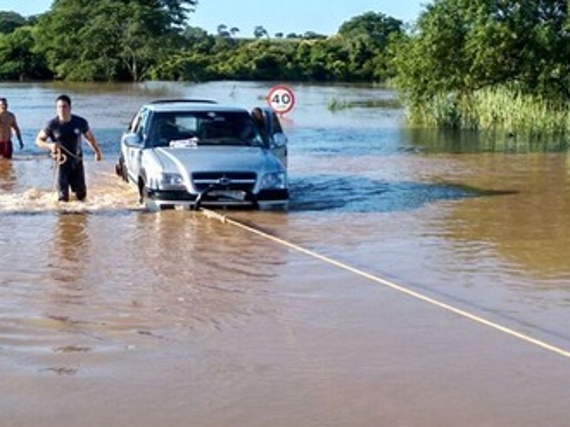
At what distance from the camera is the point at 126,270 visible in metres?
9.45

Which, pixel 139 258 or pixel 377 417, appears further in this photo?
pixel 139 258

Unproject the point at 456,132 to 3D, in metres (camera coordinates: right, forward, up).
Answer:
(5.25, 31.24, 2.47)

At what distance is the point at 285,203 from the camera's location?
13.2 meters

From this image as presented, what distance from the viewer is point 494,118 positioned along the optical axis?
3007 centimetres

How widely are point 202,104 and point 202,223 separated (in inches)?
121

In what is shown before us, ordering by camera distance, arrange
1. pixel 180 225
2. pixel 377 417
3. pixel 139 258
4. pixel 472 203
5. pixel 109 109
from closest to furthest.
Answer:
1. pixel 377 417
2. pixel 139 258
3. pixel 180 225
4. pixel 472 203
5. pixel 109 109

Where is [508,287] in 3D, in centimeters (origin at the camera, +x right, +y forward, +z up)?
(194, 887, -65)

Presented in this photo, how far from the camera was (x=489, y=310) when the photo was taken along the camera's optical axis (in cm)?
798

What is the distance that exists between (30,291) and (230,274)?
184cm

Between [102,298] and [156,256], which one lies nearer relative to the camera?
[102,298]

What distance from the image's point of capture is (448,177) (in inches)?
747

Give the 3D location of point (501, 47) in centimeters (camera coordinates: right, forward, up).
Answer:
(622, 2945, 476)

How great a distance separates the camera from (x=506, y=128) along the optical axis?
2902cm

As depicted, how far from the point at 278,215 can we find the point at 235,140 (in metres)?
1.45

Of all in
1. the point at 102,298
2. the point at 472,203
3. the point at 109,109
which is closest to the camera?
the point at 102,298

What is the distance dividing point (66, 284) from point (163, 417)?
3.64 metres

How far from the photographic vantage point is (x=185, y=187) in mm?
12672

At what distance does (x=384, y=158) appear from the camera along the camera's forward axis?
23.0 meters

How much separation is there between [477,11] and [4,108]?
1495 cm

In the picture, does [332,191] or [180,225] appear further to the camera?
[332,191]

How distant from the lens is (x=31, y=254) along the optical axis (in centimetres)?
1015

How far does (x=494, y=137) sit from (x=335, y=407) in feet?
77.9
